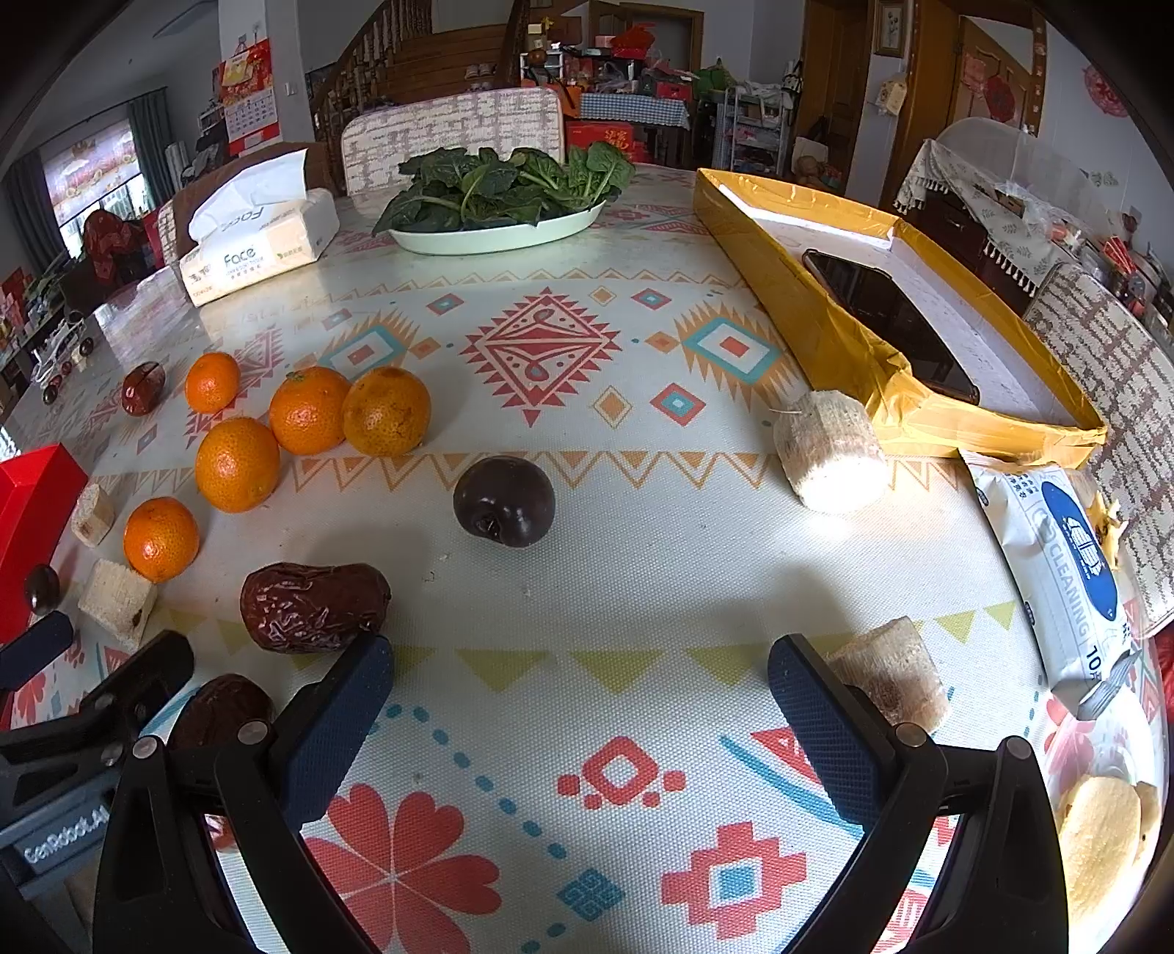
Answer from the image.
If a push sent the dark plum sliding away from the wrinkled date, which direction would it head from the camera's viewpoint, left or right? Right
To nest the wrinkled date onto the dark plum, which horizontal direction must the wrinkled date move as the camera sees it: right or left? Right
